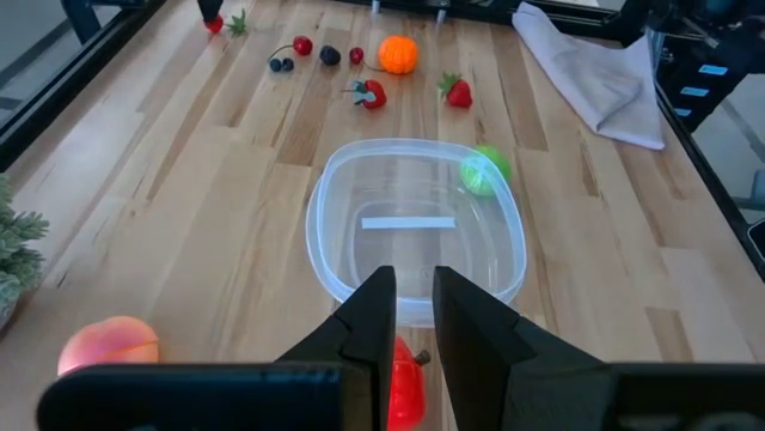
[request] In this wrist-cam shot, is the red fruit seen at (456,89) right of the fingers?
[reply] Yes
[request] How far does the hand have to reach forward to get level with the orange toy pumpkin seen at (397,53)?
[reply] The orange toy pumpkin seen at (397,53): 43.7 cm.
[request] Would a 60 cm advance of the TCP along its approach vector fall short of the red fruit seen at (456,89)?
[reply] No
